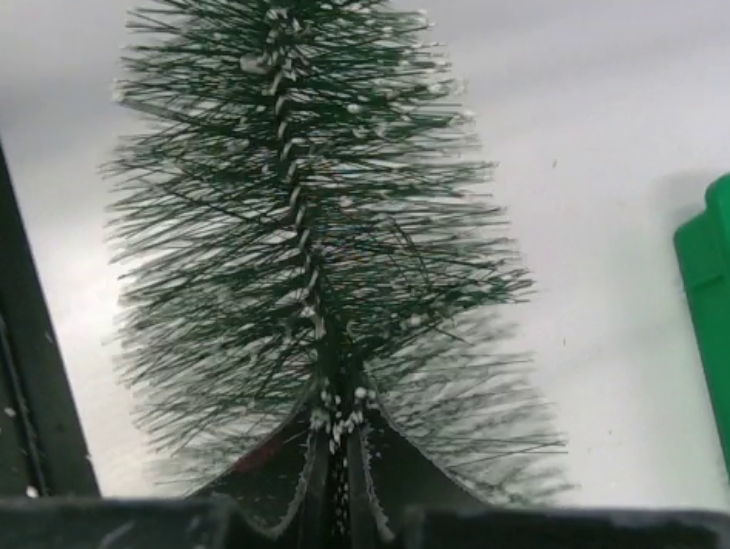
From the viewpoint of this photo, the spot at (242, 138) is 140 mm away.
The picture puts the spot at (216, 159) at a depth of 142 mm.
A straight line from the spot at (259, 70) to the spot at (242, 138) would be 16 mm long.
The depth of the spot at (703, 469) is 386 mm.
